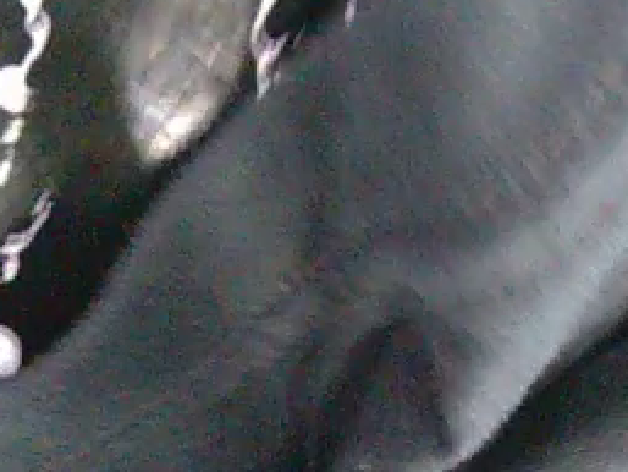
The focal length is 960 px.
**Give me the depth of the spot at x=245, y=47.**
9.3 cm

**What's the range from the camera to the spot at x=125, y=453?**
12.3 cm

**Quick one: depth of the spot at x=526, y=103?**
10.1 cm

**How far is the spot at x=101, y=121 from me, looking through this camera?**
9.3 cm

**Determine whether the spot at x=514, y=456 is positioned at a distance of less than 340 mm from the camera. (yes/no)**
Yes

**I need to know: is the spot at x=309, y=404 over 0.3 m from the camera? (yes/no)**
No

